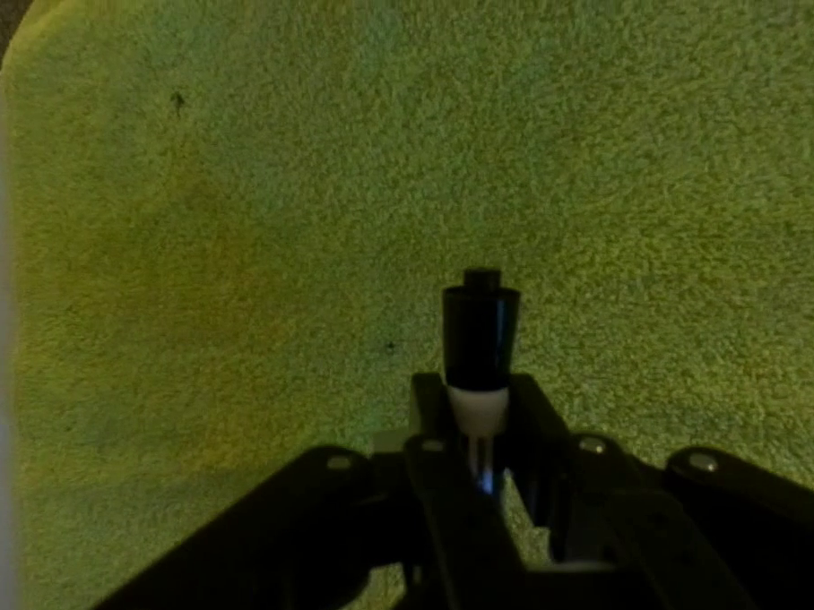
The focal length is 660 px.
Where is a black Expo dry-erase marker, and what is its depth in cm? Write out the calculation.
Location: (479, 305)
Opposite edges: (446, 376), (508, 382)
Apparent size = sqrt((508 - 446)^2 + (382 - 376)^2) = 62 px
Physical size: about 1.5 cm
Depth = focal length * physical size / apparent size = 660 * 1.5 / 62 = 16.0 cm
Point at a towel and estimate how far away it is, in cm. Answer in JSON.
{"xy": [283, 155], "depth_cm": 22.3}
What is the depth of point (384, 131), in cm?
21.2
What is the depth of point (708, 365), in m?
0.191
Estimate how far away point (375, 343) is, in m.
0.223
